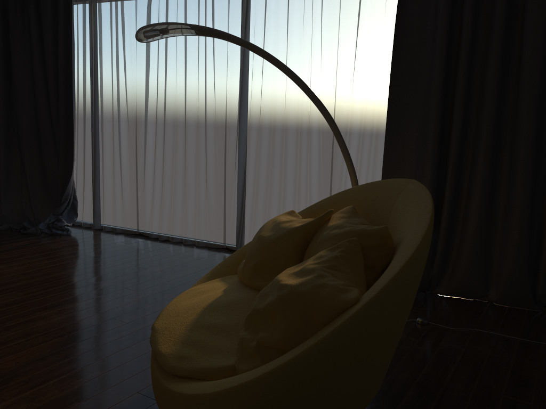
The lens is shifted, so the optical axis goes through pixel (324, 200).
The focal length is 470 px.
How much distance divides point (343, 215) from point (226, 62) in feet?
8.97

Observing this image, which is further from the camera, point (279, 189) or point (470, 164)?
point (279, 189)

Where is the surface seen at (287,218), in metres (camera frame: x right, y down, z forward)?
(-0.20, 0.10, 2.55)

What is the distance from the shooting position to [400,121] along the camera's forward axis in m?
3.46

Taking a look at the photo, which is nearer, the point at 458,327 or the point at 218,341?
the point at 218,341

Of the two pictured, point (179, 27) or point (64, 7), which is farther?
point (64, 7)

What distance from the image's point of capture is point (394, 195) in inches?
85.1

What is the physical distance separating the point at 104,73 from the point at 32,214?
71.1 inches

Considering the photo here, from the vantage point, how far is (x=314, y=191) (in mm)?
4150

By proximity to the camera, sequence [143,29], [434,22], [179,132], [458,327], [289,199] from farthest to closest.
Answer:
[179,132] → [289,199] → [434,22] → [458,327] → [143,29]

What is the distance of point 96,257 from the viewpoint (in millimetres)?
4168

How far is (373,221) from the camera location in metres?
2.26

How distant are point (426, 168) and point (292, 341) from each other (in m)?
2.13

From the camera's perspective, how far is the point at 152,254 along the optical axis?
4.34 metres

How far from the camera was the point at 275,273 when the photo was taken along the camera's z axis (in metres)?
2.14

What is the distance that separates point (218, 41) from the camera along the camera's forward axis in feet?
14.4

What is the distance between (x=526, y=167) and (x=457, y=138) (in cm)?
49

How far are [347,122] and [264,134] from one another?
0.79 metres

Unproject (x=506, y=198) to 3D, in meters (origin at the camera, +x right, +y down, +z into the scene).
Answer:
(1.28, -0.01, 3.30)

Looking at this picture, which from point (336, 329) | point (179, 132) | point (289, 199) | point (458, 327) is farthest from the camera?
point (179, 132)

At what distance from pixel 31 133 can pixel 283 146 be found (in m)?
3.08

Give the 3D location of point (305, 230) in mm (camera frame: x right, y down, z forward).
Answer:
(-88, 139, 2131)

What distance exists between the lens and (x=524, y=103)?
308 centimetres
